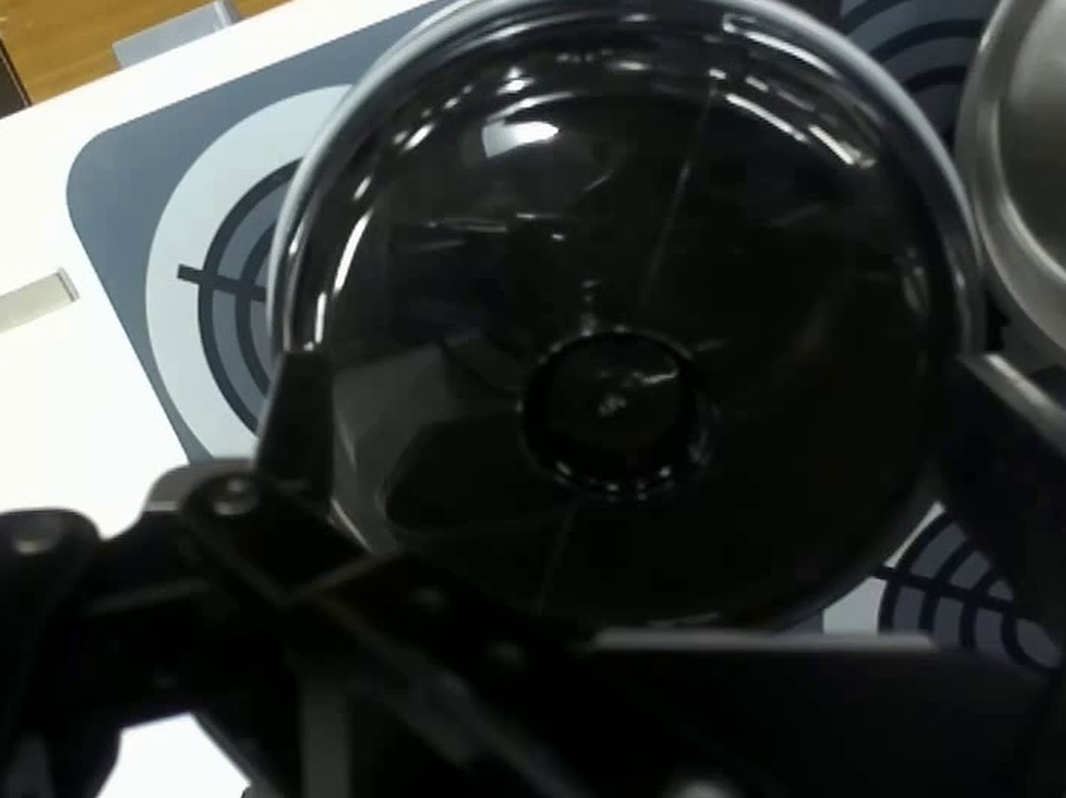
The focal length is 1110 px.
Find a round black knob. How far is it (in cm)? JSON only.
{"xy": [619, 414], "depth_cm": 16.6}
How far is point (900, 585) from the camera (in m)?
0.269
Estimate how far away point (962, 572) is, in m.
0.266
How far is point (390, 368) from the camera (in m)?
0.169
